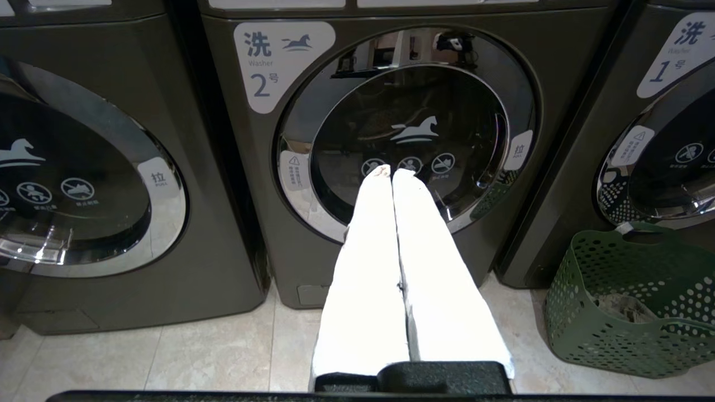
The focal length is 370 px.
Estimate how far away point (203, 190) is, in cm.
76.0
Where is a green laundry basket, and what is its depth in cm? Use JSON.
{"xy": [661, 274], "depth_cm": 102.6}
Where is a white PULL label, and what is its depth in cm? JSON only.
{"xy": [279, 46], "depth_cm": 55.3}
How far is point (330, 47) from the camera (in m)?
0.561
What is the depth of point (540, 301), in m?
1.175
